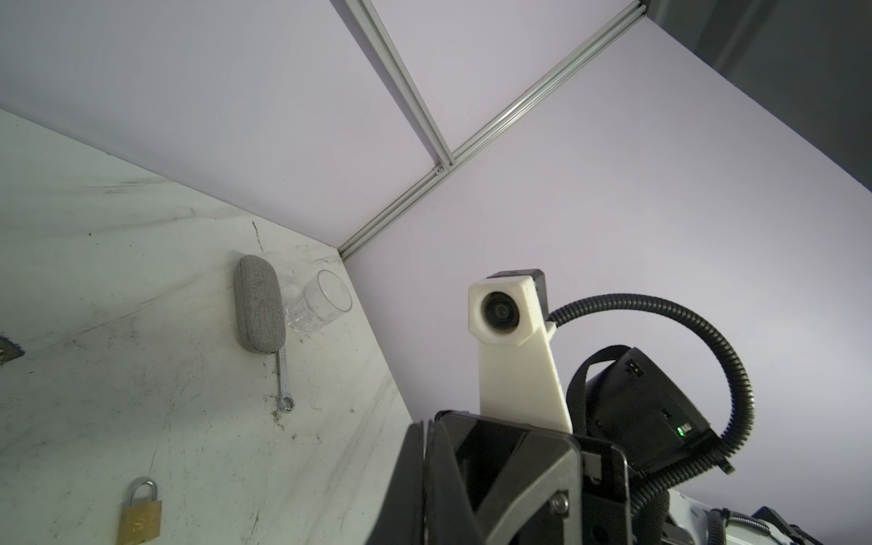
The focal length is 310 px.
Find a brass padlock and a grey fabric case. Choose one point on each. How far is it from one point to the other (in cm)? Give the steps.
Brass padlock: pixel (141, 517), depth ~ 24.6 cm
Grey fabric case: pixel (259, 311), depth ~ 44.1 cm
Offset across the image ~ 13.0 cm
Depth offset = 44.1 - 24.6 = 19.5 cm
Straight-line distance = sqrt(offset across the image**2 + depth offset**2) = sqrt(13.0**2 + 19.5**2) = 23.4 cm
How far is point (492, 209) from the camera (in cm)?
78.8
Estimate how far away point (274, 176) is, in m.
0.601
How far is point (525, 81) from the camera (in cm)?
74.5
